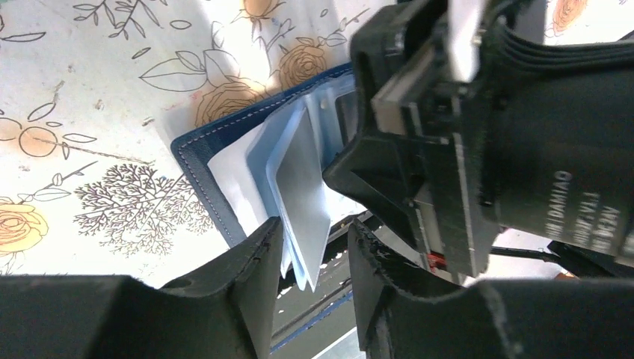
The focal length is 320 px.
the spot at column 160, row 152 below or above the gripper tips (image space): Above.
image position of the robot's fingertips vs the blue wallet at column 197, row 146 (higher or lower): Lower.
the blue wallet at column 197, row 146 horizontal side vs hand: Left.
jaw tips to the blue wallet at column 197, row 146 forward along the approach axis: 3 cm.
